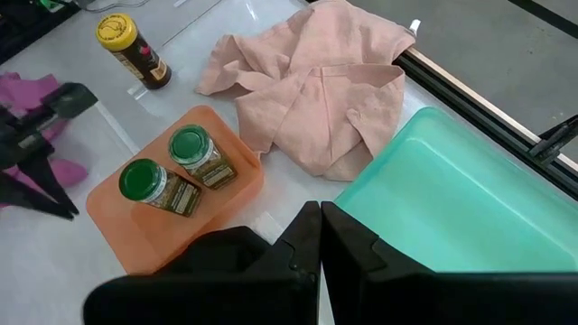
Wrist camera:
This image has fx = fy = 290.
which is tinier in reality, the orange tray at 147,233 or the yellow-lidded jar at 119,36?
The yellow-lidded jar
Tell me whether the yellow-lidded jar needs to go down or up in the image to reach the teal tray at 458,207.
Down
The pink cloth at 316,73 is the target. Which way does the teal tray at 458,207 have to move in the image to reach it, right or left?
Left
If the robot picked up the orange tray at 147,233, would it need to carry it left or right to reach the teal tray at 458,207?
Right
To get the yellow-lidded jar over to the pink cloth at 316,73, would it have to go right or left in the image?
Right
